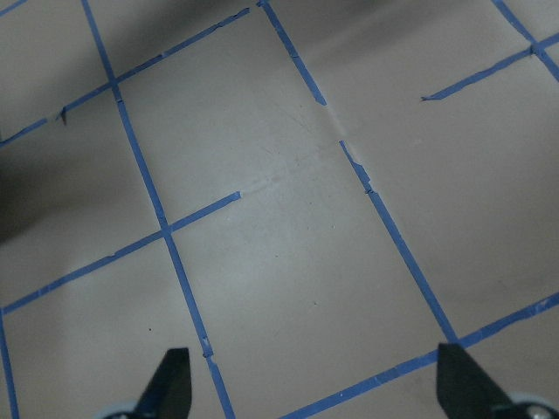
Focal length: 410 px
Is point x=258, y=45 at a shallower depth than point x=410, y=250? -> No.
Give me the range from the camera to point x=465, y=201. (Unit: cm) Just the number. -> 42.9
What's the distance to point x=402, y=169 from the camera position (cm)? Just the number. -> 45.1
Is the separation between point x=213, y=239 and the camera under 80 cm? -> Yes.
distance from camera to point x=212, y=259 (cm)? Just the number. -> 47.2
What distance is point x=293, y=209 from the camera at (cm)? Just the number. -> 46.6
